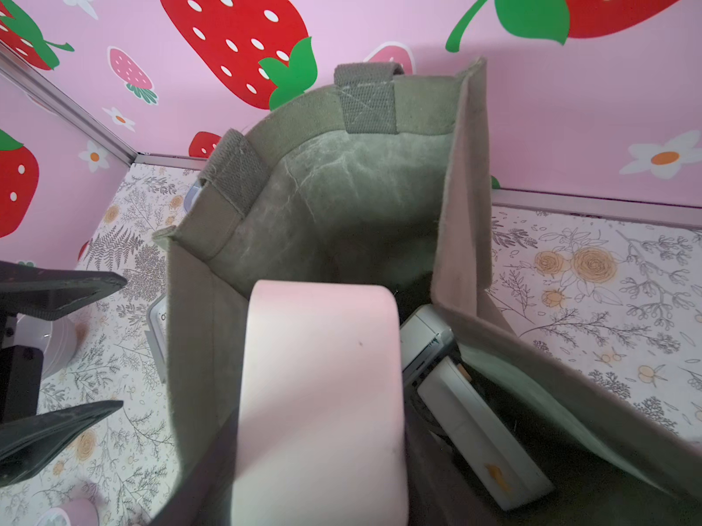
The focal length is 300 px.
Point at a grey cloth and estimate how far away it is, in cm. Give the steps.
Location: (364, 81)
Endpoints: (339, 97), (394, 98)
Size in pixels = sqrt((394 - 339)**2 + (98 - 97)**2) = 55 px
Actual size ~ 3.0 cm
Distance = focal length * actual size / size in pixels = 300 * 3.0 / 55 = 16.4 cm
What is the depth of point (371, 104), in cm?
16.3
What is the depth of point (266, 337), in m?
0.085
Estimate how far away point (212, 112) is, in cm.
48.5
